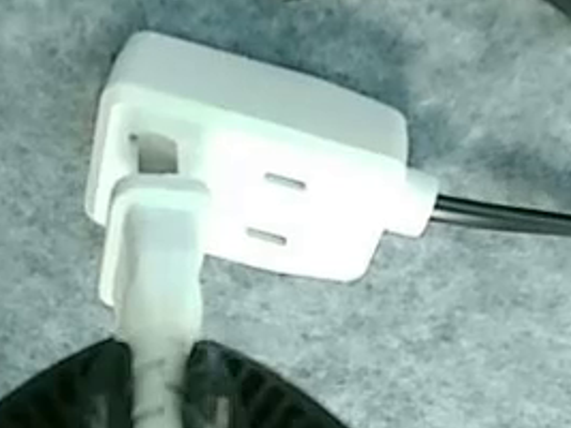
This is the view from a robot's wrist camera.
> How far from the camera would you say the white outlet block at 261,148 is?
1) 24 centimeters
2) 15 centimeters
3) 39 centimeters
2)
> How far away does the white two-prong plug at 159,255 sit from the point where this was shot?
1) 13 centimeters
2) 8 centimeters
1)
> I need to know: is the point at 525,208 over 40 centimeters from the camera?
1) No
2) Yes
1)
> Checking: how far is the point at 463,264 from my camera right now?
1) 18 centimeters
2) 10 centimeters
1)
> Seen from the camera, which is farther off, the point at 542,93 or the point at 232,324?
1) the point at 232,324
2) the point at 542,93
1)
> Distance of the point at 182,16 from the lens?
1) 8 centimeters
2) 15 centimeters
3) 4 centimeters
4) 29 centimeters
2)
